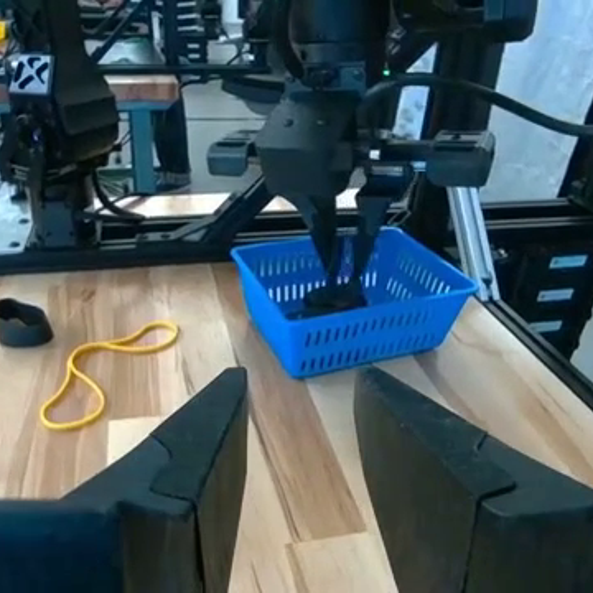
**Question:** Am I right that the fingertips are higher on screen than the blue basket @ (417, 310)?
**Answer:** no

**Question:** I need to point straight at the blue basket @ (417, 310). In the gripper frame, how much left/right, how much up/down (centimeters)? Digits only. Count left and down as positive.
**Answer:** (-9.8, 7.6)

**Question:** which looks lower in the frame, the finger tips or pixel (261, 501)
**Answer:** pixel (261, 501)

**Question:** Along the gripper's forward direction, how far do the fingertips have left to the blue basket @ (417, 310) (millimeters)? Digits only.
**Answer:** 248

